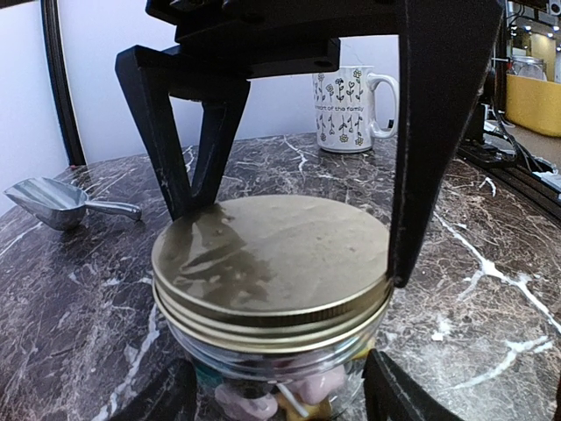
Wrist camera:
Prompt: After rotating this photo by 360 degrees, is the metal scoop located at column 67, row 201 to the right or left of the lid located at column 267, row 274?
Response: left

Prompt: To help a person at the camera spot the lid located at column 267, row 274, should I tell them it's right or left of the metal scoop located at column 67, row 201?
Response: right

